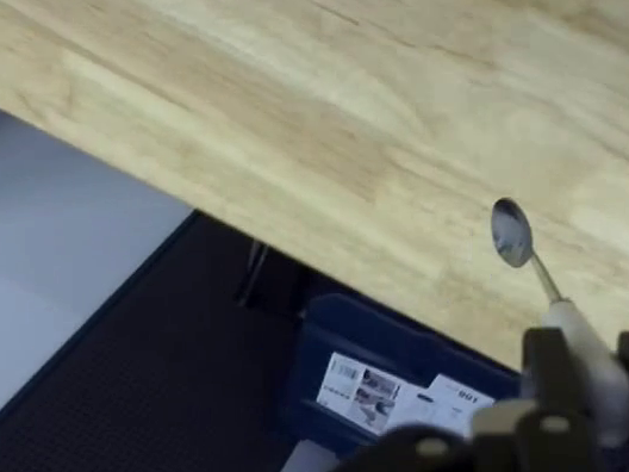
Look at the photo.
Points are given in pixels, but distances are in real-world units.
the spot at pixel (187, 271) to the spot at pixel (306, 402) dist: 26 cm
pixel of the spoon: (580, 336)
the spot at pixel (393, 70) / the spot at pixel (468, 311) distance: 16 cm
